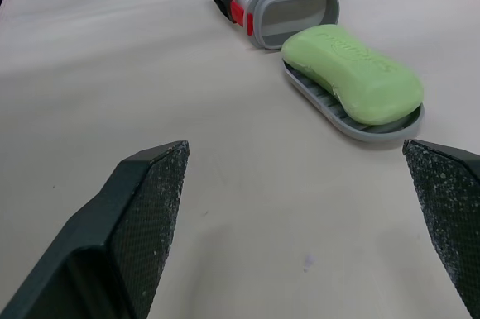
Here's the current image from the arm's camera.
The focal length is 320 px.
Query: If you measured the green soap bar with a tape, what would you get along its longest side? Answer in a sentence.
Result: Judging from the image, the green soap bar is about 8.6 centimetres long.
